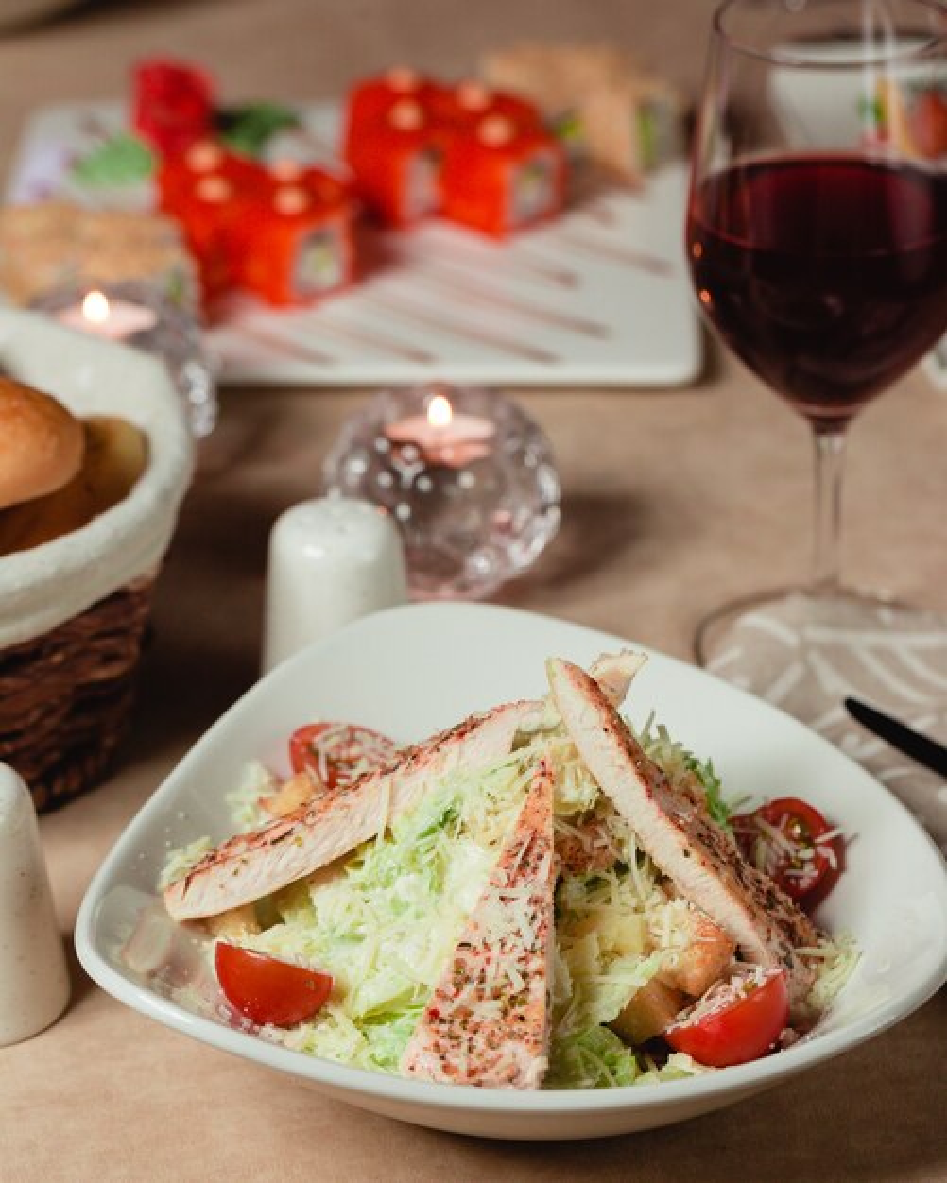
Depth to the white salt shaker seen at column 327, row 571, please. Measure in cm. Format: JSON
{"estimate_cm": 88.5}
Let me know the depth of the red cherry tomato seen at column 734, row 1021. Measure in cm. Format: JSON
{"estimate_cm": 70.3}
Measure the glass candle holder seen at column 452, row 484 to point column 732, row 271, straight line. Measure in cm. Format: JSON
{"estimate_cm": 16.1}
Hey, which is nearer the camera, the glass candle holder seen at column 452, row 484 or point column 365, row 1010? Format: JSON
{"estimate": "point column 365, row 1010"}
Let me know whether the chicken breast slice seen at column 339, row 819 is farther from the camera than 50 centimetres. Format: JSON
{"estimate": true}
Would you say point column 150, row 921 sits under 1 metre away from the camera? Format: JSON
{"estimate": true}
